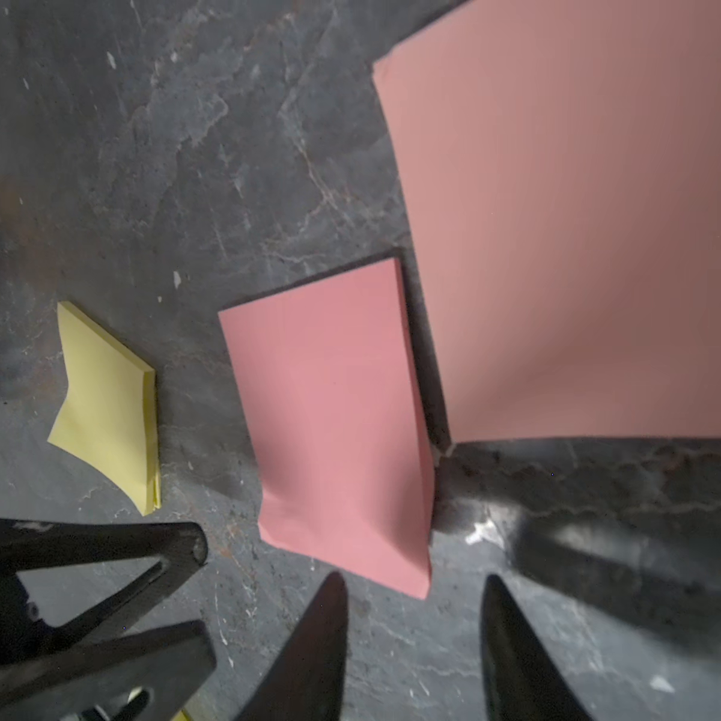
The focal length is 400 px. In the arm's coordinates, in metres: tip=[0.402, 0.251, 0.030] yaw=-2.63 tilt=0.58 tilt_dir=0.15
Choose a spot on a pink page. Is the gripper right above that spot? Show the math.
Pink page: pixel (685, 176)
Going straight down, the gripper lands at: (456, 544)
Offset right in the image ≈ 0.040 m
Offset up in the image ≈ 0.083 m
Image right, in the arm's axes = (cos(yaw), sin(yaw)) = (cos(-2.63), sin(-2.63)) = (-0.872, -0.490)
Image up, in the arm's axes = (-sin(yaw), cos(yaw)) = (0.490, -0.872)
Move = offset right × image right + offset up × image up = 0.040 × (-0.872, -0.490) + 0.083 × (0.490, -0.872) = (0.006, -0.092) m
Goal = tip + move = (0.402, 0.251) + (0.006, -0.092) = (0.408, 0.159) m
Length of the move = √(0.006² + (-0.092)²) = 0.092 m
Lined up (within 0.02 m)? 0.092 ≥ 0.02, so no
